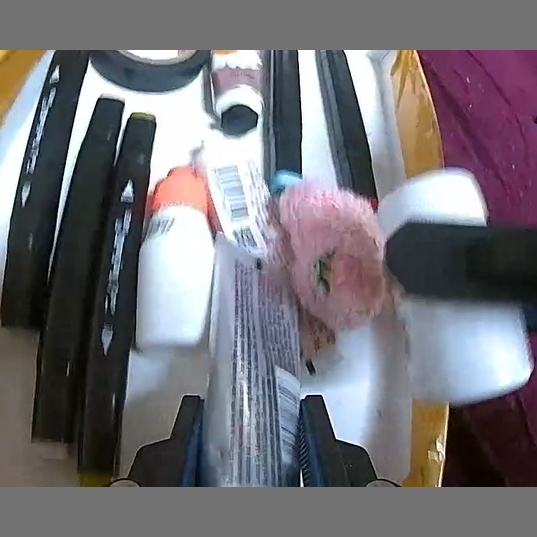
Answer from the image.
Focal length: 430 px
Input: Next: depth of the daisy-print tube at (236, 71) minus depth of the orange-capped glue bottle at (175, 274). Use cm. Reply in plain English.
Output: Depth-wise, the daisy-print tube at (236, 71) exceeds the orange-capped glue bottle at (175, 274) by 5.3 cm.
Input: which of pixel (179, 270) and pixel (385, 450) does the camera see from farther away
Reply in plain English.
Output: Comparing pixel (179, 270) with pixel (385, 450), the object at greater depth is pixel (385, 450).
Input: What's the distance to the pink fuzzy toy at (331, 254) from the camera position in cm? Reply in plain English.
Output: From where the picture was taken, the pink fuzzy toy at (331, 254) is about 15.2 cm away.
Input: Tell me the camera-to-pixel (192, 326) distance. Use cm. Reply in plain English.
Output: In camera coordinates, pixel (192, 326) has a depth of 13.3 cm.
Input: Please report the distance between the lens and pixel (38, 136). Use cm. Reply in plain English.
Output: The distance from the camera to pixel (38, 136) is 13.7 cm.
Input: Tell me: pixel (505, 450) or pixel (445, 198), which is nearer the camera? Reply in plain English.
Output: Of pixel (505, 450) and pixel (445, 198), the one in front from the camera's view is pixel (445, 198).
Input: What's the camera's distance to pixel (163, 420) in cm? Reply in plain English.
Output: The camera sees pixel (163, 420) at a depth of 13.4 cm.
